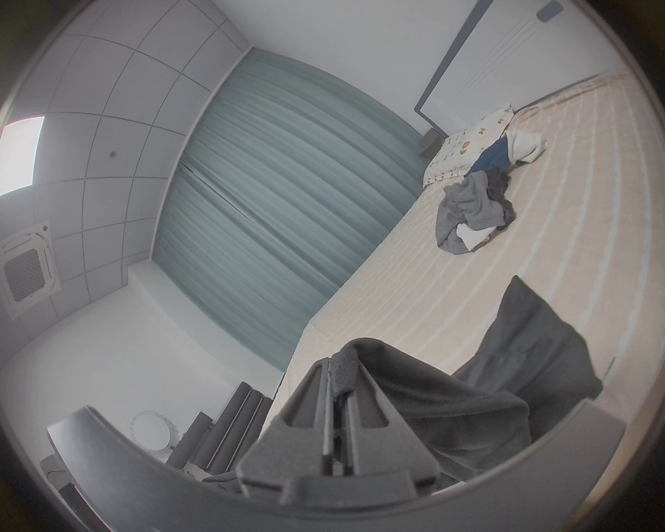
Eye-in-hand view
Operator: Estimate the distance from the camera to the spot at (415, 123). In m, please.
Robot: 1.23 meters
Operator: distance camera the spot at (420, 150)
In m, please.
Robot: 1.40 meters
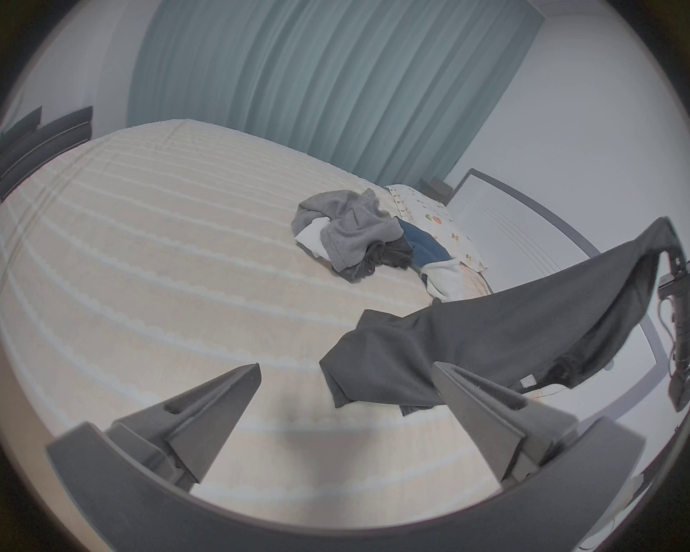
Operator: Estimate the distance from the camera to the spot at (460, 146). In m, please.
Robot: 1.19 meters
Operator: distance camera the spot at (238, 304)
In m, please.
Robot: 0.24 meters
